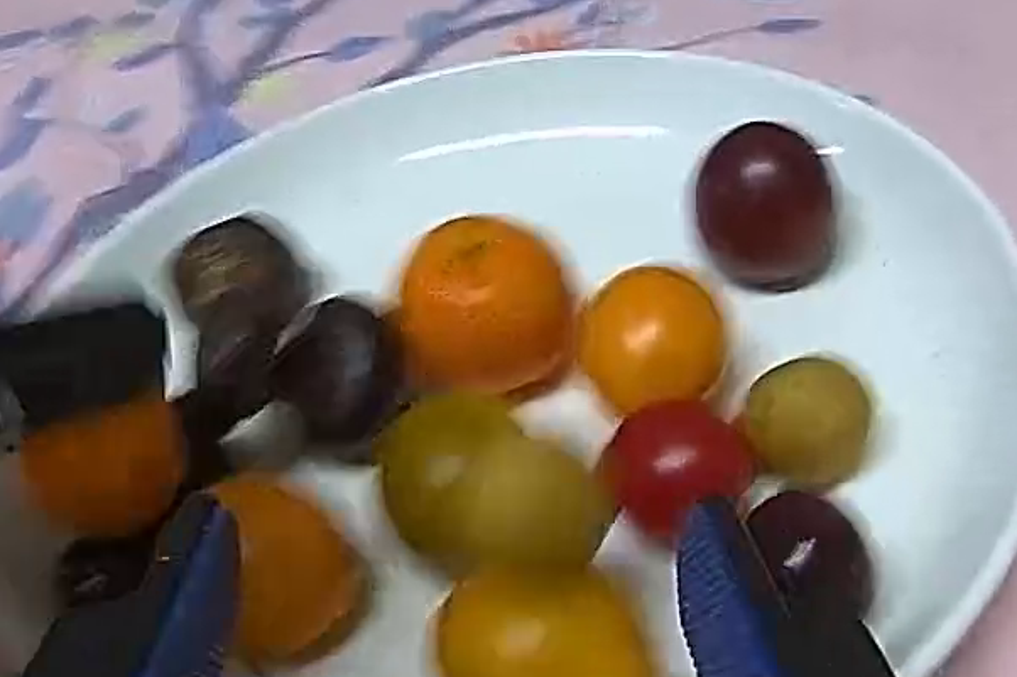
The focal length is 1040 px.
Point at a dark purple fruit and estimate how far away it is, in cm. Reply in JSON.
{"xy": [335, 367], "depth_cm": 23.6}
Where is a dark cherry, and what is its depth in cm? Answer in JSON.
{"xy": [767, 206], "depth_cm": 24.9}
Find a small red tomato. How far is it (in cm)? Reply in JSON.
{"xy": [673, 458], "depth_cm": 19.6}
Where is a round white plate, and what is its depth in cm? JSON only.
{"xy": [580, 146], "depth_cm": 31.9}
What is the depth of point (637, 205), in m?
0.298
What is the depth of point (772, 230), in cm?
25.0
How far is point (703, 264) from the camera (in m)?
0.277
